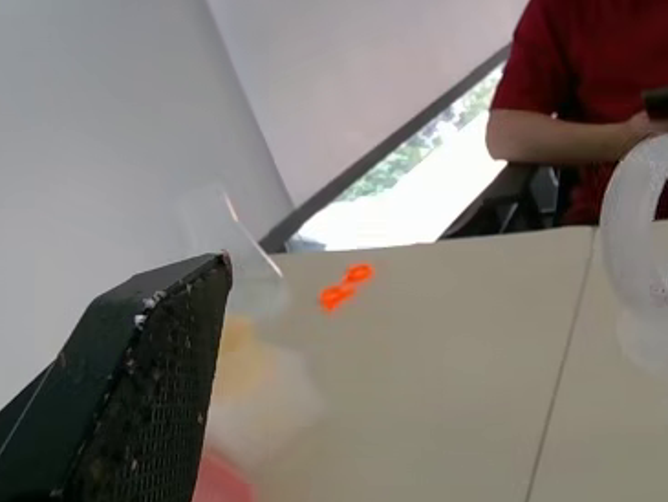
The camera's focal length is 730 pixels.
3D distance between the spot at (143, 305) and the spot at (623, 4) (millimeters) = 1043
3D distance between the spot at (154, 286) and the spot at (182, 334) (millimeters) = 6
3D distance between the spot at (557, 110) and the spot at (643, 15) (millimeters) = 180
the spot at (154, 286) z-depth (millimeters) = 85
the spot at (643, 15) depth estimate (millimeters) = 948
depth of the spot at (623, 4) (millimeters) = 964
